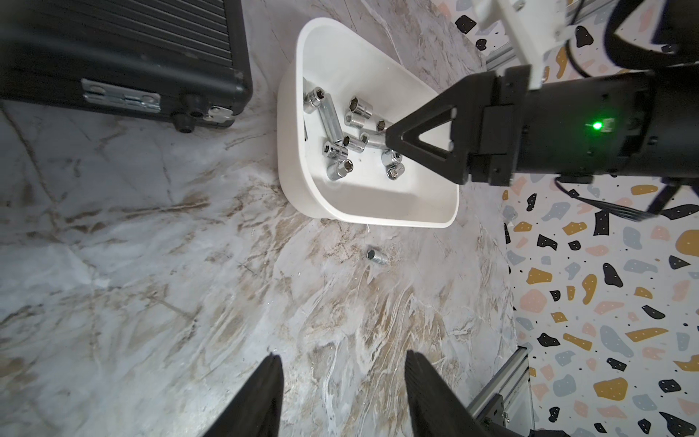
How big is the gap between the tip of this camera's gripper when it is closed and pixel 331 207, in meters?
0.114

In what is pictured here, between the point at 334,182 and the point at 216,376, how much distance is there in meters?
0.195

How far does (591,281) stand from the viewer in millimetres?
543

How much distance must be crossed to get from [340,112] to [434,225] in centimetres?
16.4

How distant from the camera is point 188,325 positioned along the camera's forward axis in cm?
17.9

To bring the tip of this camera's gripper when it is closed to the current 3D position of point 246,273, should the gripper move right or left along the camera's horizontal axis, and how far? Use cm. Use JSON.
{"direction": "left", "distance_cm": 8.4}

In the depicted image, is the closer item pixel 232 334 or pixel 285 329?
pixel 232 334

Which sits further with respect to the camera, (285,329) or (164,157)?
(285,329)

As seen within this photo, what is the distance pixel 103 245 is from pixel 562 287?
0.799 meters

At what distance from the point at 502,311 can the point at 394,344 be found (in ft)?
1.238

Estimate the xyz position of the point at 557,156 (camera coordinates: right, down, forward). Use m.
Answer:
(0.131, -0.041, 0.152)

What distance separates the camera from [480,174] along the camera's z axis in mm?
172

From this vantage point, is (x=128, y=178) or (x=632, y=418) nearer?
(x=128, y=178)

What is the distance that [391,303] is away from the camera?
1.047ft

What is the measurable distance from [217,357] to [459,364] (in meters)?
0.391

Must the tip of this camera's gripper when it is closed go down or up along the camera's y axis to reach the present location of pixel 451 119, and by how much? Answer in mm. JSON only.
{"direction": "up", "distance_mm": 120}

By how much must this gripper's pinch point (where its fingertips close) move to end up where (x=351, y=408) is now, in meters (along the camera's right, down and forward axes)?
(0.006, 0.132, 0.169)

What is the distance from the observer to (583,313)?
55.4 cm

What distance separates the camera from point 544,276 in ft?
1.981

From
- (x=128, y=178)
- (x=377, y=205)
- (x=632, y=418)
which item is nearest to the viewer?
(x=128, y=178)

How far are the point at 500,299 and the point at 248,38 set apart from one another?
2.087 feet

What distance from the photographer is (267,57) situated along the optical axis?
237mm

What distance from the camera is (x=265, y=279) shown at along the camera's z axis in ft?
0.714

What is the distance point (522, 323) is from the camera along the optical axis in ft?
2.101

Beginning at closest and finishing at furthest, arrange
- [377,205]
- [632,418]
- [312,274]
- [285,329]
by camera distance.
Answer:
[285,329], [312,274], [377,205], [632,418]

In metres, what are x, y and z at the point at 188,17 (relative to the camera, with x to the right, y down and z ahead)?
(-0.089, -0.111, 0.139)

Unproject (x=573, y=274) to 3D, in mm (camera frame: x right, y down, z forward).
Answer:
(525, 101, 564)
